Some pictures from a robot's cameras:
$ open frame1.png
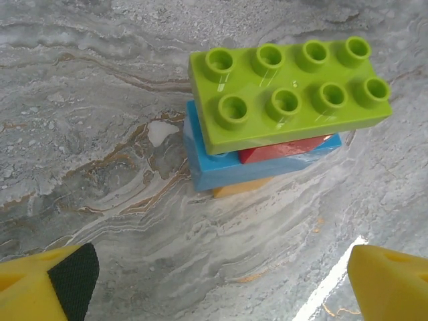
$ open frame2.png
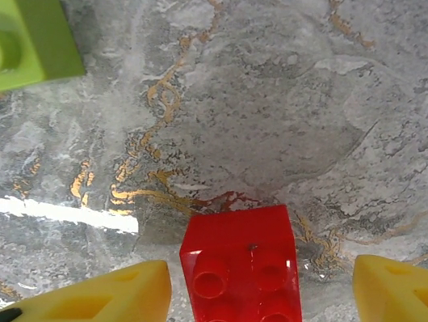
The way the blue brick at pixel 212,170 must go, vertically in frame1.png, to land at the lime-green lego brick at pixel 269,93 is up.
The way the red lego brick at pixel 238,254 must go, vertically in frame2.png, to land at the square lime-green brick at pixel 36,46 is up.
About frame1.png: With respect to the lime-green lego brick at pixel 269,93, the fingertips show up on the left side of the frame.
